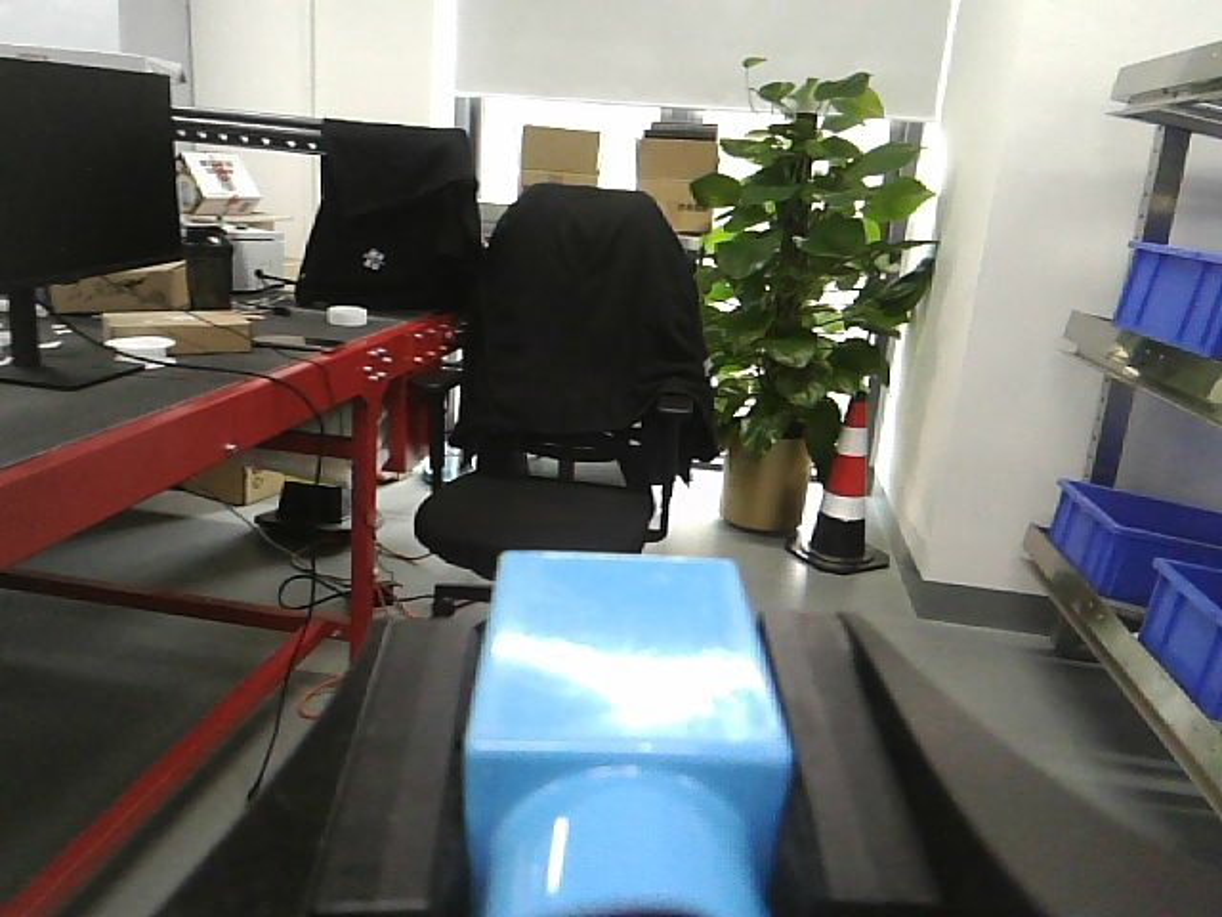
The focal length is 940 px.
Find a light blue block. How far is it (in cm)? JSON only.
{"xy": [629, 669], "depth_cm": 8.9}
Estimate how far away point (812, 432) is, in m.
2.724
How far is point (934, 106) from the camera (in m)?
2.857
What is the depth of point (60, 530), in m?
1.122
